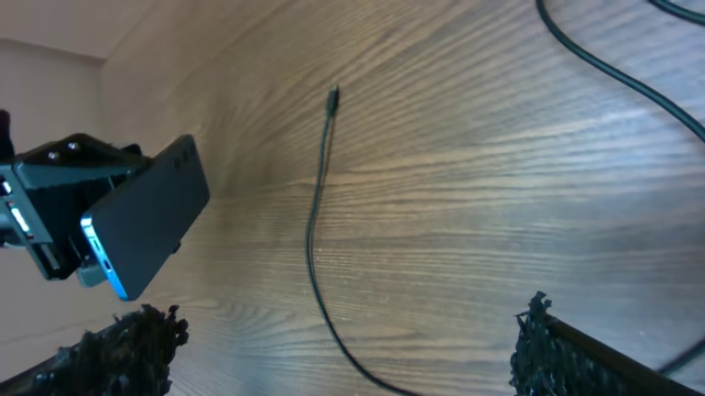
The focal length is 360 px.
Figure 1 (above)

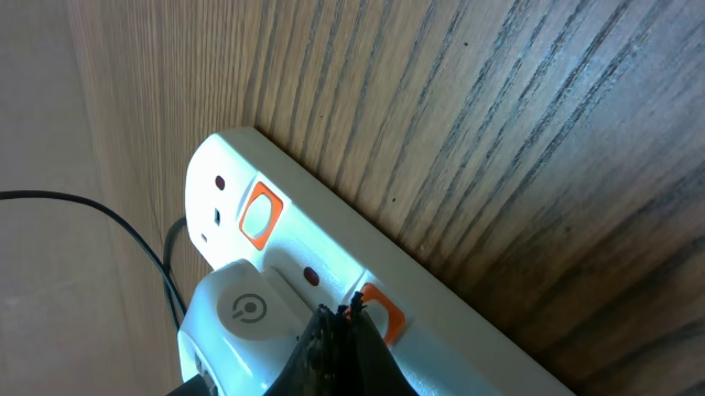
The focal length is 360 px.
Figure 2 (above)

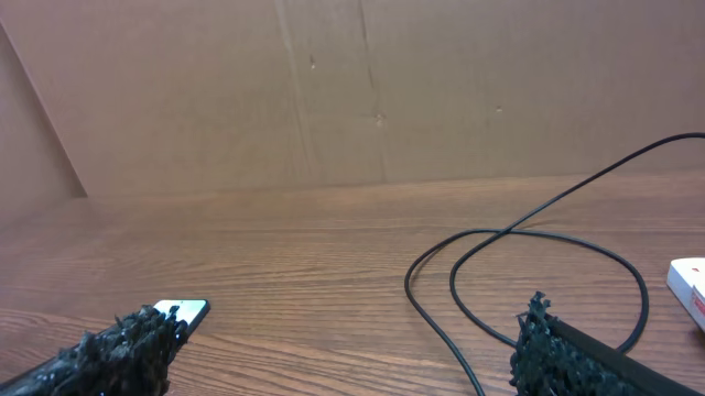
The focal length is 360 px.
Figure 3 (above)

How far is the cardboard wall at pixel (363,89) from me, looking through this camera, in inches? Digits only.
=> 23.7
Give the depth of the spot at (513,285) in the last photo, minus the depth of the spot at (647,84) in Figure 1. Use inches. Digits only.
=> 5.7
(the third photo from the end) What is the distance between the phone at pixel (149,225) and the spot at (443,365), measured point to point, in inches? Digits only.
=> 10.9
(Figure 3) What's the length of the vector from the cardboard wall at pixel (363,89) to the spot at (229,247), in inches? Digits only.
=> 13.3
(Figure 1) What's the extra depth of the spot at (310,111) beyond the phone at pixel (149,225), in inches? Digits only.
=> 5.2
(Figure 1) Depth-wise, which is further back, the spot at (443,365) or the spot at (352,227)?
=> spot at (352,227)
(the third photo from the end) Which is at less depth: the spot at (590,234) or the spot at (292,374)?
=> spot at (590,234)
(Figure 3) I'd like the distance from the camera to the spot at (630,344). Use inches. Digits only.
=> 10.9
